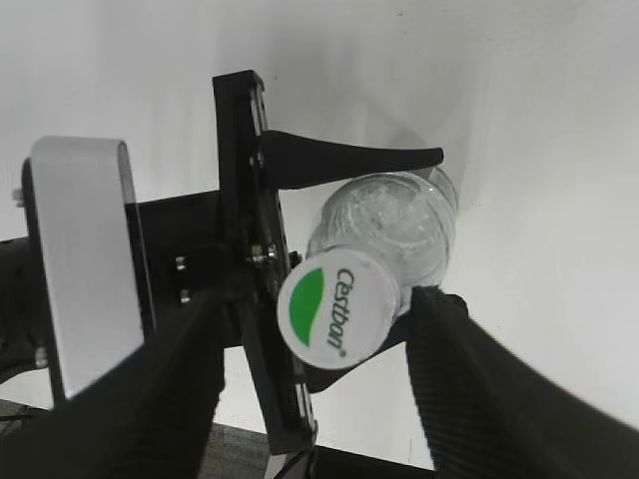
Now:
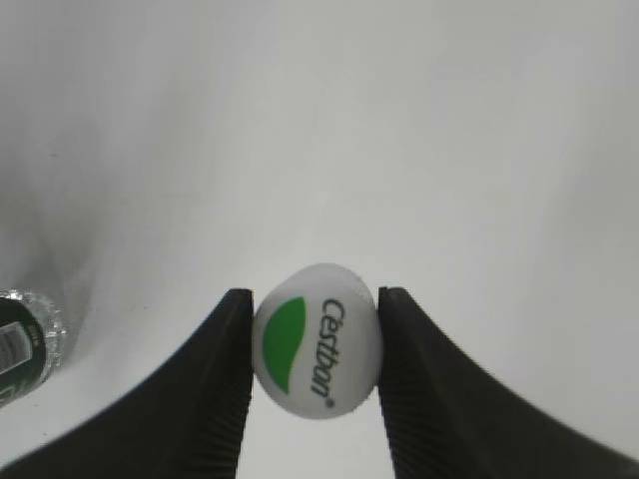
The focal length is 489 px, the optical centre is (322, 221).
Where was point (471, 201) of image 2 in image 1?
out of view
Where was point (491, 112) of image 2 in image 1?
out of view
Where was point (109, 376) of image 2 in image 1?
[514, 236]
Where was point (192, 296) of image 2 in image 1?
[598, 136]
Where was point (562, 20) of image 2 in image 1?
out of view
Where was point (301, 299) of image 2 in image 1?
moved
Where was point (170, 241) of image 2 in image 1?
[563, 84]
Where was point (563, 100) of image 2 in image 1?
out of view
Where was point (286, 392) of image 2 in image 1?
moved
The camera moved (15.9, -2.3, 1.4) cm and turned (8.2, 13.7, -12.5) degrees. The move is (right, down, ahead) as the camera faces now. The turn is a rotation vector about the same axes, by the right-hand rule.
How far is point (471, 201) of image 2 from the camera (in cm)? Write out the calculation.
In image 1: out of view, so can't triangulate
Depth by eye ≈ 26.1 cm
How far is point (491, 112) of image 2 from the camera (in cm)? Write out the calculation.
In image 1: out of view, so can't triangulate
Depth by eye ≈ 25.8 cm
